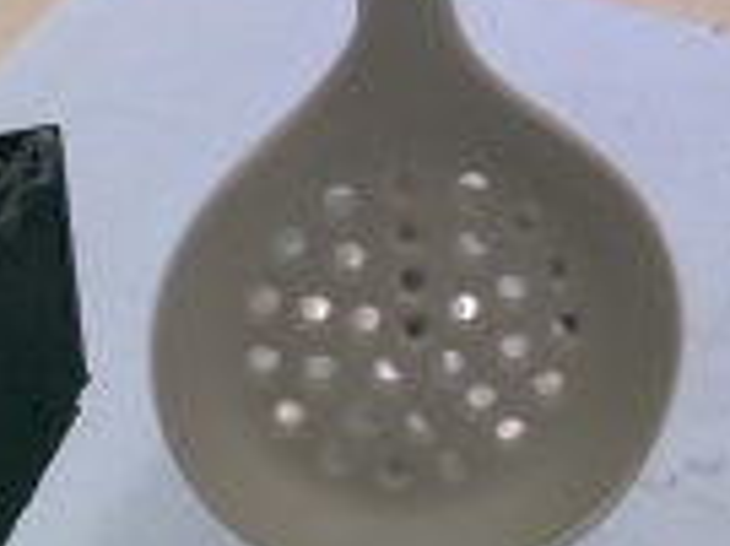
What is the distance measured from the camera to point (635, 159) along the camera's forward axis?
0.410m

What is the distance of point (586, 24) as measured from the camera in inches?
17.82

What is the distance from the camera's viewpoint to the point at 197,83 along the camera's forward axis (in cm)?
44.7

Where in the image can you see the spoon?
(413, 359)

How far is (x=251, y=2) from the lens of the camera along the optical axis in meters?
0.474

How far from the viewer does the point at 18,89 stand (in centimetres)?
45.1

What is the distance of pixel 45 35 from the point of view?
0.469m
